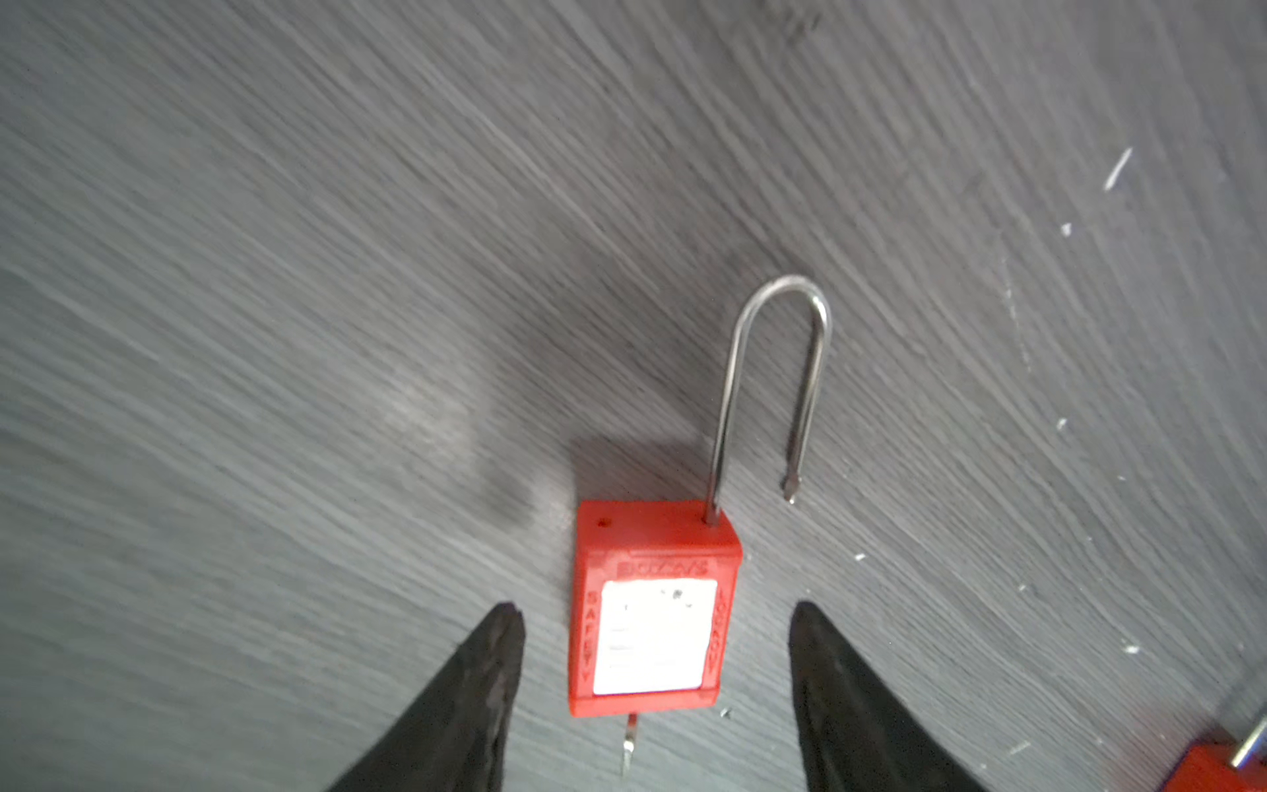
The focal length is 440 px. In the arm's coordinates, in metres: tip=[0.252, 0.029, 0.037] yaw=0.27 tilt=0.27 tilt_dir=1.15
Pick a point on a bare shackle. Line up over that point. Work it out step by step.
Bare shackle: pixel (794, 282)
Where the gripper would land: (639, 603)
Gap right in the image ≈ 0.041 m
Gap up in the image ≈ 0.067 m
Image right, in the arm's axes = (cos(yaw), sin(yaw)) = (cos(0.27), sin(0.27)) = (0.964, 0.267)
Image up, in the arm's axes = (-sin(yaw), cos(yaw)) = (-0.267, 0.964)
Move = gap right × image right + gap up × image up = 0.041 × (0.964, 0.267) + 0.067 × (-0.267, 0.964) = (0.022, 0.076) m
New position = tip + move = (0.252, 0.029) + (0.022, 0.076) = (0.274, 0.105) m
Length of the move = √(0.022² + 0.076²) = 0.079 m
Lined up already (within 0.02 m)? 0.079 ≥ 0.02, so no
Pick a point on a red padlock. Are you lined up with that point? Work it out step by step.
Red padlock: pixel (657, 554)
Where the gripper would land: (639, 603)
Gap right in the image ≈ 0.004 m
Gap up in the image ≈ 0.011 m
Image right, in the arm's axes = (cos(yaw), sin(yaw)) = (cos(0.27), sin(0.27)) = (0.964, 0.267)
Image up, in the arm's axes = (-sin(yaw), cos(yaw)) = (-0.267, 0.964)
Move = gap right × image right + gap up × image up = 0.004 × (0.964, 0.267) + 0.011 × (-0.267, 0.964) = (0.001, 0.012) m
New position = tip + move = (0.252, 0.029) + (0.001, 0.012) = (0.253, 0.041) m
Length of the move = √(0.001² + 0.012²) = 0.012 m
Lined up (within 0.02 m)? 0.012 < 0.02, so yes
